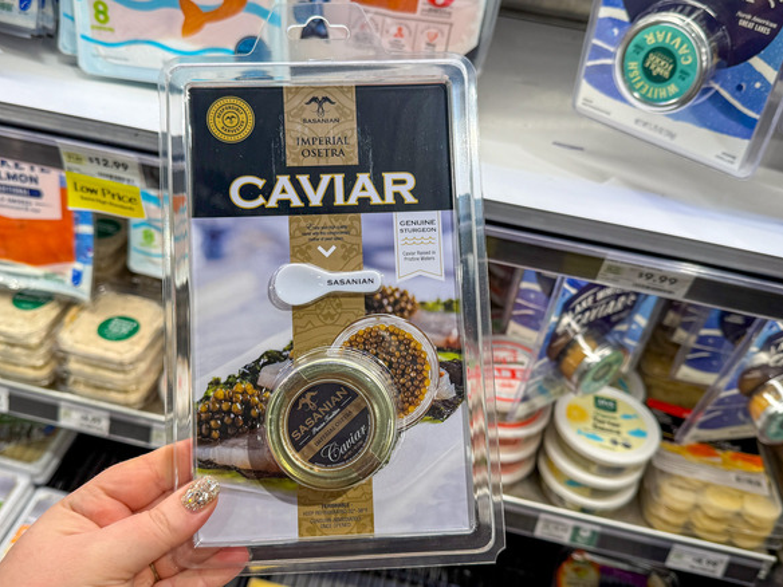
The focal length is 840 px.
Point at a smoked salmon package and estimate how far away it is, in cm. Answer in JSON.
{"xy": [7, 224], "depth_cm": 65.9}
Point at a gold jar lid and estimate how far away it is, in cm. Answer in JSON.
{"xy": [331, 418], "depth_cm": 40.2}
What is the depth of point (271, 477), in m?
0.407
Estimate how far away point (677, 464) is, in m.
0.639
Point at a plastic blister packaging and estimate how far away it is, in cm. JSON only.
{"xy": [774, 385], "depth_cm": 58.0}
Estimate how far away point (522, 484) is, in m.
0.672
